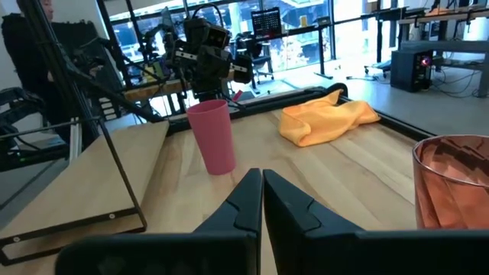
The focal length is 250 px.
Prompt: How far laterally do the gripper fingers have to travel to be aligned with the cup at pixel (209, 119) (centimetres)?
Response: left 6.8

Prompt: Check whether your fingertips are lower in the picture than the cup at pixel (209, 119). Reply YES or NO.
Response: YES

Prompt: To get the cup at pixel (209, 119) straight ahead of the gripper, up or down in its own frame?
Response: down

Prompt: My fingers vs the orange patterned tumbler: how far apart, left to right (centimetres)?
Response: right 19.5

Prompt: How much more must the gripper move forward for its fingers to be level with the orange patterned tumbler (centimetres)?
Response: 12.4

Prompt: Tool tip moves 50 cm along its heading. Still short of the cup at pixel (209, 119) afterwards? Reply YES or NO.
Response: NO

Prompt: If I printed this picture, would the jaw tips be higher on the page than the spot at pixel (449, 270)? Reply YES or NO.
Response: YES

